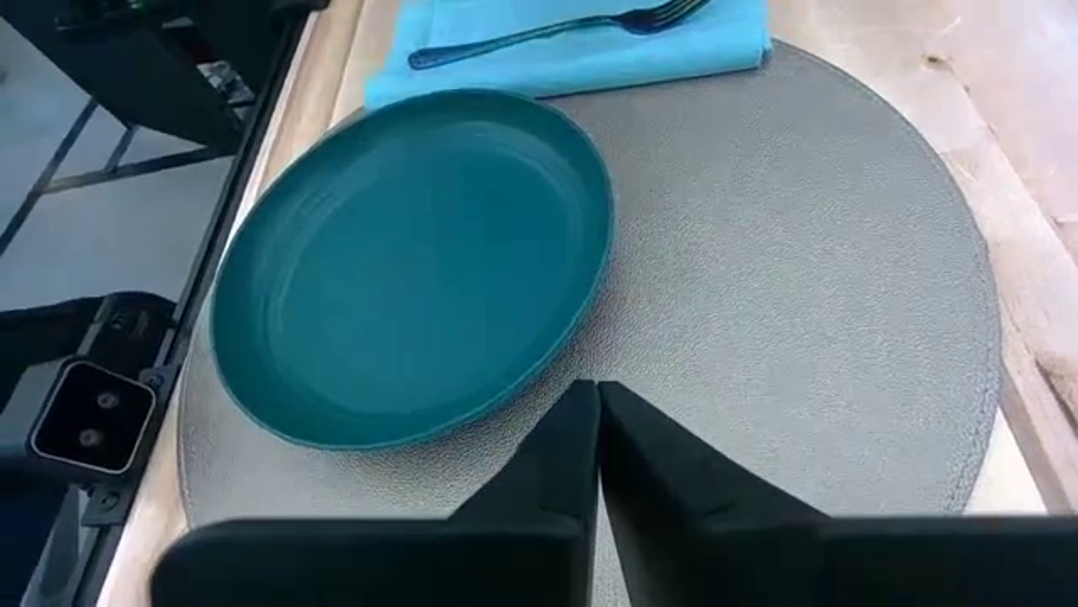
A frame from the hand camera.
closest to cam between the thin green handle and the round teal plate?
The round teal plate.
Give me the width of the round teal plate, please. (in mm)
194 millimeters.
